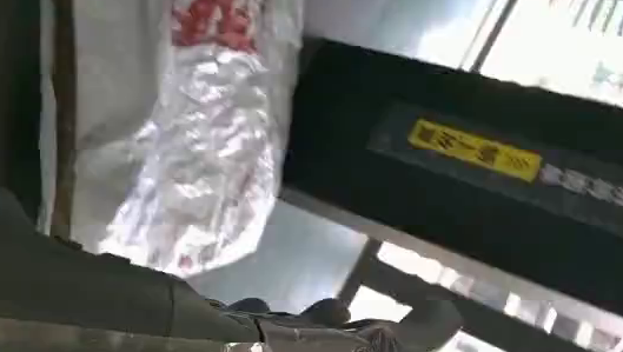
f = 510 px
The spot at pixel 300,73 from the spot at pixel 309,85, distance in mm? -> 16 mm
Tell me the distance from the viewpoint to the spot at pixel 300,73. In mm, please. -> 461 mm
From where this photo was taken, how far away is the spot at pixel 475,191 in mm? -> 358 mm
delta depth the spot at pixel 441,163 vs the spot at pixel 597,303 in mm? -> 77 mm
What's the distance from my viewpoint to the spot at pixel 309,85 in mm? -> 454 mm
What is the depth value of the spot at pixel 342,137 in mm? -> 414 mm
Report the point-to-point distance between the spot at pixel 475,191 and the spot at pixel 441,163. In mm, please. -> 34 mm
